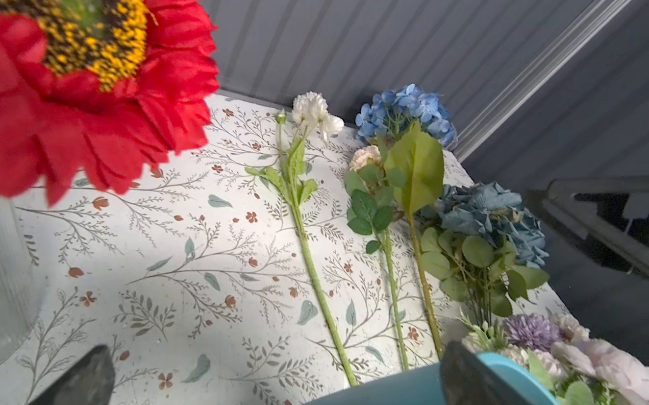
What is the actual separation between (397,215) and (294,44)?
325 mm

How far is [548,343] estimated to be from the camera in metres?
0.419

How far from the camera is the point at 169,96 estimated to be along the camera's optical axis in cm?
9.6

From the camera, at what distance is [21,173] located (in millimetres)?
57

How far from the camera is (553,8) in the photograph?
695 mm

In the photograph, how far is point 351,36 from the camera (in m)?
0.586

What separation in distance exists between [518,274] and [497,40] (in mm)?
468

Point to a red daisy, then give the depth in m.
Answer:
(49,22), 0.064 m

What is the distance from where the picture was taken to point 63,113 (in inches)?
2.61

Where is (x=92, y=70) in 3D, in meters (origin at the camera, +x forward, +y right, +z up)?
(0.073, -0.058, 0.031)

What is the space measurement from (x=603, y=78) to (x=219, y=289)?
0.819 meters

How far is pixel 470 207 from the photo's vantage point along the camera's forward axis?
552 millimetres

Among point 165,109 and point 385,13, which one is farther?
point 385,13

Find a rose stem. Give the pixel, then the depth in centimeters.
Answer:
(386, 247), 50.5 centimeters

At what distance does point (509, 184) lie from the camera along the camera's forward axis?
2.804 ft

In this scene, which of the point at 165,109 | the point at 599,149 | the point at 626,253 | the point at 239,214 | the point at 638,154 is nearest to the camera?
the point at 165,109

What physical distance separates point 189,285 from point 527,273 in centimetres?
47.9

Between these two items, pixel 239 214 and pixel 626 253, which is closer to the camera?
pixel 626 253

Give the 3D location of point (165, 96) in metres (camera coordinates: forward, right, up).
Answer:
(0.096, -0.050, 0.031)
